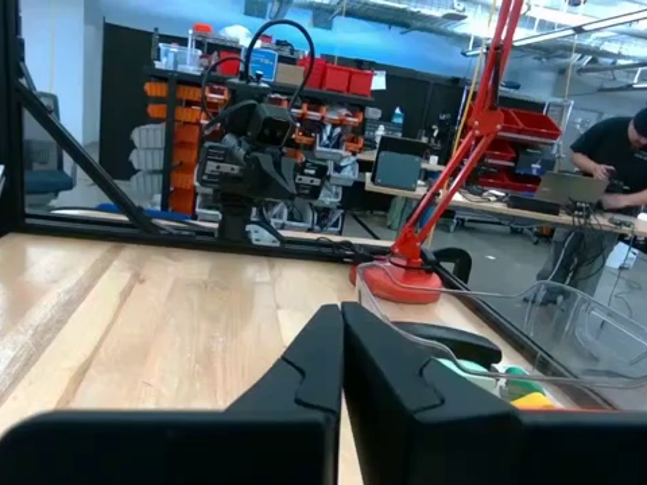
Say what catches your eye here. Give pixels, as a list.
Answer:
- person (624, 148)

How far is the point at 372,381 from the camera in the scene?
7.5cm

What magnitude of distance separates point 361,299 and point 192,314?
24.8cm

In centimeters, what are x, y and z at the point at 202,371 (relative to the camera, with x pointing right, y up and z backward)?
(-11.6, -12.4, -41.0)

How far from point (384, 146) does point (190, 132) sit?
1.127 metres

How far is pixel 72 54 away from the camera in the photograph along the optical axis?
4222mm

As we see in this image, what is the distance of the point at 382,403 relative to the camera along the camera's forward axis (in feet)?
0.229

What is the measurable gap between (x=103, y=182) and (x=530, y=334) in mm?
673

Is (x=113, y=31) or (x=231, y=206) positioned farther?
(x=113, y=31)

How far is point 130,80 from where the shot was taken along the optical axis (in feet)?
13.432

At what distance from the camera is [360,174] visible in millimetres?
2674

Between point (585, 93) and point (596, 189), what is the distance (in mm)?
3347

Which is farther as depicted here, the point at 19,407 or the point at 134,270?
the point at 134,270

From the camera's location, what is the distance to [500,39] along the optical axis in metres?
0.624

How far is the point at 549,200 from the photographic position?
2.476 m

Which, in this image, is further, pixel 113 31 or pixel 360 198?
pixel 113 31

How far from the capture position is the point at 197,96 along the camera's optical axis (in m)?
2.486

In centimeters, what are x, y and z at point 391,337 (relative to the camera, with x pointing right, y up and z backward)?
(1.3, -1.8, -8.4)
